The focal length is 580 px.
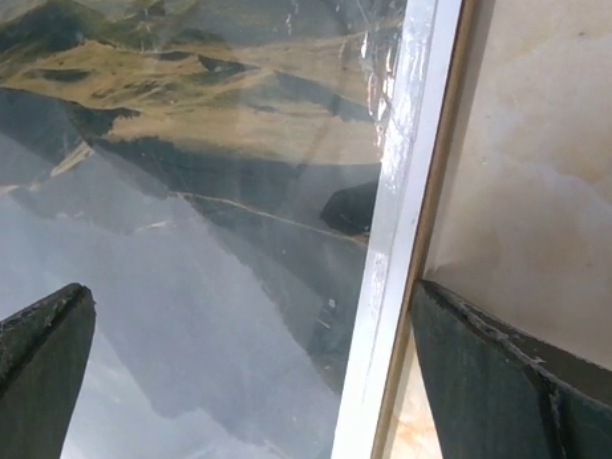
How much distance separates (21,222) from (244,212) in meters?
0.154

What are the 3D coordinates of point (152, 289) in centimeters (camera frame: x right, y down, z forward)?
(-5.9, 2.3, 21.7)

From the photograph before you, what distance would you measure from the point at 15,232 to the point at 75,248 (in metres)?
0.057

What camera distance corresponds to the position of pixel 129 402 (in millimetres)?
248

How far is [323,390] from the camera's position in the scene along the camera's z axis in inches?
6.89

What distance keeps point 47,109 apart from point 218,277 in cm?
11.2

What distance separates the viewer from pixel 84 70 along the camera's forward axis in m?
0.210

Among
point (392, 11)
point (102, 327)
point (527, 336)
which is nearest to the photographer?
point (527, 336)

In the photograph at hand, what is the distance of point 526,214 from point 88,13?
0.539 feet

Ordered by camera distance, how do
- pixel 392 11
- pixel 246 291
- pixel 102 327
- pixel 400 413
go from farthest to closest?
pixel 102 327, pixel 246 291, pixel 400 413, pixel 392 11

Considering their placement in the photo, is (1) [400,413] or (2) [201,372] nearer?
(1) [400,413]

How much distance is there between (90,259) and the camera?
24.0 cm

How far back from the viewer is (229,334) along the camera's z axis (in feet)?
0.642

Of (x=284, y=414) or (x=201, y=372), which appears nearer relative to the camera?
(x=284, y=414)

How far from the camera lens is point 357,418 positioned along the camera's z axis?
0.169 m

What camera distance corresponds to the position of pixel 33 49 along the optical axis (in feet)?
0.752

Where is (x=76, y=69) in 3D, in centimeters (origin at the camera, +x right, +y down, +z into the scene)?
(-8.8, -6.1, 21.3)

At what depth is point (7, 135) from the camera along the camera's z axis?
0.860 feet

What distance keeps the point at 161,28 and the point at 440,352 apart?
0.128m

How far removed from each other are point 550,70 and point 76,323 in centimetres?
11.6

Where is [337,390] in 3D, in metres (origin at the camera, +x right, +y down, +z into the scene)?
(0.009, 0.048, 0.172)

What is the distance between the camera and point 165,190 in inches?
7.77

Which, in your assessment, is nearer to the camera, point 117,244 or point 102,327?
point 117,244
